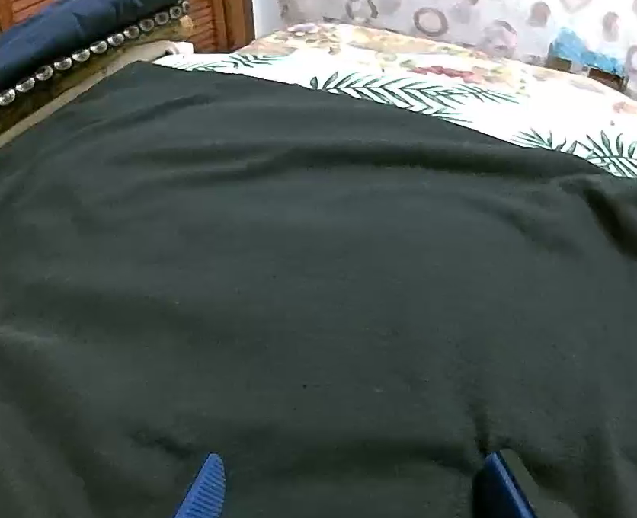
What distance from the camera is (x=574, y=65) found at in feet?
5.271

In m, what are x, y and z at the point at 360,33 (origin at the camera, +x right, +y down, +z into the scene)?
(0.129, -0.793, 1.508)

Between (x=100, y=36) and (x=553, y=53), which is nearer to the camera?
(x=100, y=36)

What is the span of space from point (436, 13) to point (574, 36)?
619 mm

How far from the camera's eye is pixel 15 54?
0.349 m

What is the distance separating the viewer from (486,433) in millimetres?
120

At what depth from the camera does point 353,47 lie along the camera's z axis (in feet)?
4.527

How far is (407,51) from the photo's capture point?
4.514ft

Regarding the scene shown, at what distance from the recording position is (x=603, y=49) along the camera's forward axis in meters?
1.631

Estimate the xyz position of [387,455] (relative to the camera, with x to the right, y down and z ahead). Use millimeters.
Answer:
(18, 52, 117)

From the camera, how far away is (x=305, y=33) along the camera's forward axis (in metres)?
1.487

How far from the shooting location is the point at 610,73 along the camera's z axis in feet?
5.096

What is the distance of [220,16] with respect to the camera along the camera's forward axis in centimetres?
134.0

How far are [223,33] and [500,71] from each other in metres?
0.862

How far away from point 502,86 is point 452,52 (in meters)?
0.319

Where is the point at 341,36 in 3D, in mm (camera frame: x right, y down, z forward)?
(65, -753, 1466)

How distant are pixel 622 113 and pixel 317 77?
1.129 meters

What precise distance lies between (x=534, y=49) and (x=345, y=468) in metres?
2.176

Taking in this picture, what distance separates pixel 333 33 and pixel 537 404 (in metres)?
1.597
